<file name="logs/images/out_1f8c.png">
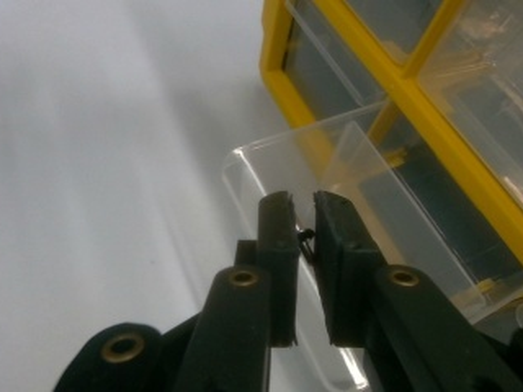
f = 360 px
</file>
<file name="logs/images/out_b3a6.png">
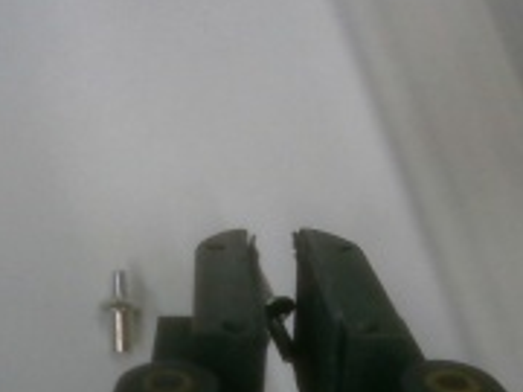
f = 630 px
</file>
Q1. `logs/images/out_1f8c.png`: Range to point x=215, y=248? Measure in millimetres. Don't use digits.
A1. Two hundred fifty-six millimetres

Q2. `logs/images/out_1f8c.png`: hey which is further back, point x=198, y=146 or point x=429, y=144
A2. Point x=198, y=146

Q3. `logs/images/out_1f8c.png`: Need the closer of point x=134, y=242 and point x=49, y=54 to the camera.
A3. Point x=134, y=242

